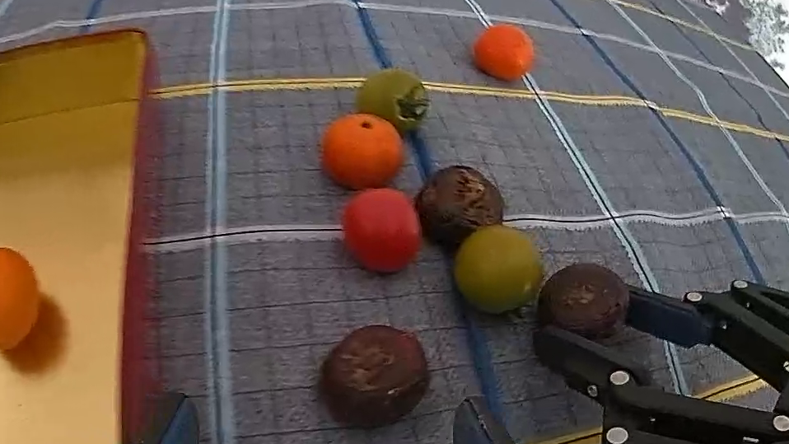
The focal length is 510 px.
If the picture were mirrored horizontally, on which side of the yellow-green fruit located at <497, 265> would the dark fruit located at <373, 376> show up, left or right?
Right
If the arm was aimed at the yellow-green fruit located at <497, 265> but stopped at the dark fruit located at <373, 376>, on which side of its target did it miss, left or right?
Left
